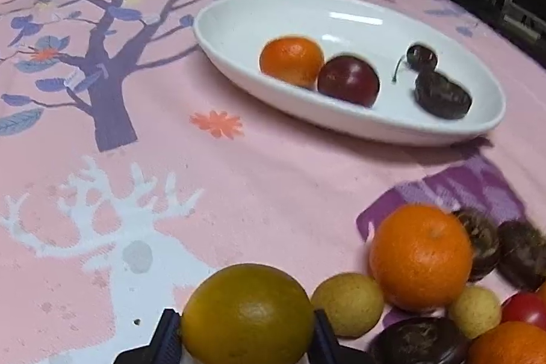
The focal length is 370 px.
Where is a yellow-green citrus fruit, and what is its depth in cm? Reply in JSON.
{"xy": [247, 320], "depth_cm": 9.8}
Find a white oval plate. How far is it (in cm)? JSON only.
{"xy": [248, 20], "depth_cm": 30.2}
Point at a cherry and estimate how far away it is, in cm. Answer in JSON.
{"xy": [421, 56], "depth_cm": 27.2}
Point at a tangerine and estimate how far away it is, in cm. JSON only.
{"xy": [292, 61], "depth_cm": 21.4}
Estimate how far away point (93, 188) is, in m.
0.179
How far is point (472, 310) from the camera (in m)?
0.129
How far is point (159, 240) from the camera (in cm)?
16.3
